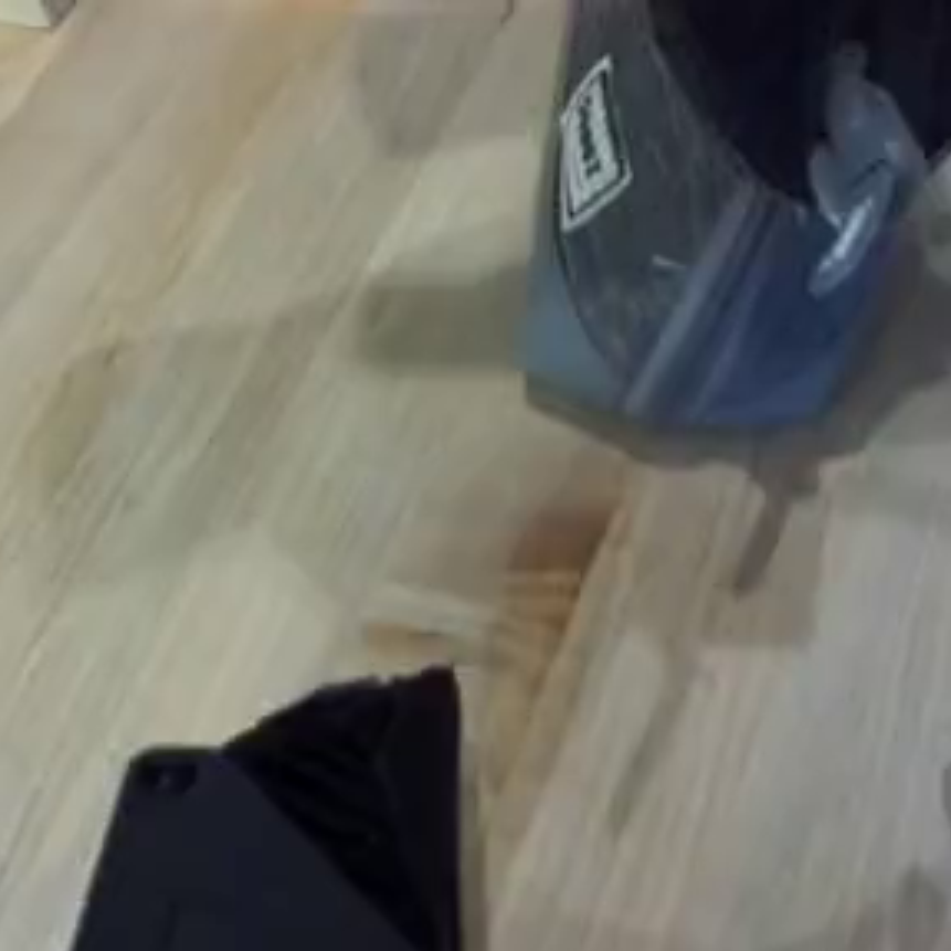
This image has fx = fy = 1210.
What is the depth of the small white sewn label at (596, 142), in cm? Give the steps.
Actual size ≈ 3.0 cm
Edges: (596, 67), (596, 217)
Size in pixels = 217 − 67 = 150 px
Distance from the camera = focal length × actual size / size in pixels = 1210 × 3.0 / 150 = 24.2 cm
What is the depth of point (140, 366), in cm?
32.4
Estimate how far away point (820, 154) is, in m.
0.20
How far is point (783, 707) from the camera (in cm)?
25.9
